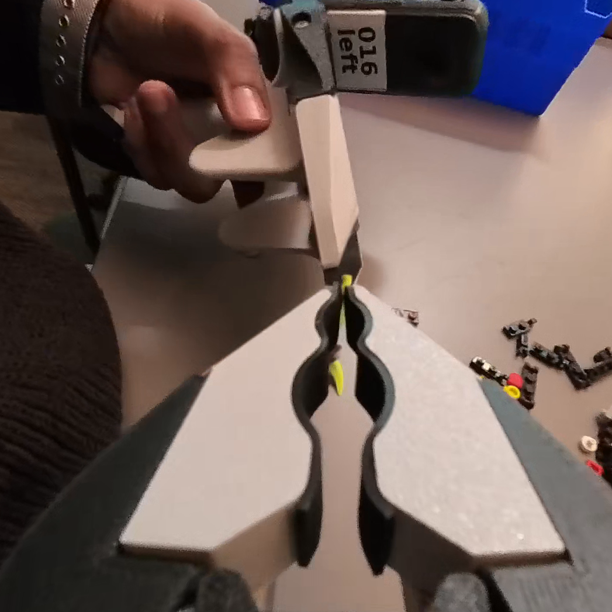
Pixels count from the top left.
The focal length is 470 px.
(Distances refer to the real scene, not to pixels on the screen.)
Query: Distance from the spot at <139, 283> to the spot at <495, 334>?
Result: about 0.202 meters
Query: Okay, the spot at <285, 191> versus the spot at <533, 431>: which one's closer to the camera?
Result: the spot at <533, 431>
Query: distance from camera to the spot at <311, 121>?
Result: about 0.168 meters
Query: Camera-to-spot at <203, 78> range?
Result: about 0.215 meters
